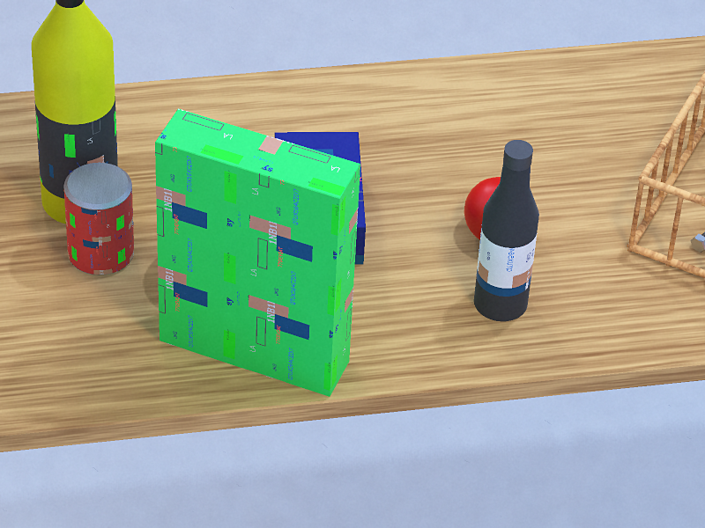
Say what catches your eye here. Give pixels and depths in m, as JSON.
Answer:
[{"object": "box", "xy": [256, 250], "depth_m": 2.561}, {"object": "can", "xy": [99, 218], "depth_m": 2.719}]

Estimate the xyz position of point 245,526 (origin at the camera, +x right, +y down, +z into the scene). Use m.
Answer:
(-0.158, 0.389, 3.704)

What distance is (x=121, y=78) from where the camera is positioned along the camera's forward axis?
14.411 feet

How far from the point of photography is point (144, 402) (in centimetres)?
265.8

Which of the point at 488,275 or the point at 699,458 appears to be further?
the point at 699,458

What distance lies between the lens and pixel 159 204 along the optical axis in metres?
2.571

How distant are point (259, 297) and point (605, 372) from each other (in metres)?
0.395

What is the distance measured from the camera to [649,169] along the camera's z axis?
2774 millimetres

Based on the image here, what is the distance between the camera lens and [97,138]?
2756 mm

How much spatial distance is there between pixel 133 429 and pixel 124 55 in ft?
6.162

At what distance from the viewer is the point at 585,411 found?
12.763 feet

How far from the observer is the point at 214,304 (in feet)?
8.672

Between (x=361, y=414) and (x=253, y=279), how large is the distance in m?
0.209

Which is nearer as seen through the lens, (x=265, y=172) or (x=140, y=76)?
(x=265, y=172)

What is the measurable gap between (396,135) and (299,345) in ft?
1.388

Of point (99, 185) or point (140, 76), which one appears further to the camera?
point (140, 76)

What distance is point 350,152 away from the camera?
285.5 centimetres

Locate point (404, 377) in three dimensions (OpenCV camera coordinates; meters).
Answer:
(0.055, 0.123, 2.697)
